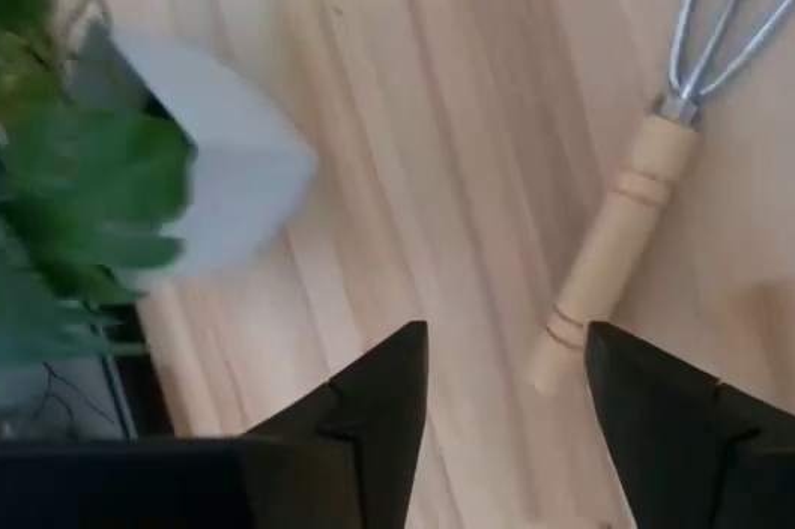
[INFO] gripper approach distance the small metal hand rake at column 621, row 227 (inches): 1.9
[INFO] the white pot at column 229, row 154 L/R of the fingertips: left
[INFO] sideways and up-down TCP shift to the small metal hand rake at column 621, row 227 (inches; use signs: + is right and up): [1.5, 0.6]
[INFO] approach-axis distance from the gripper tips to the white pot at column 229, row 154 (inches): 2.5
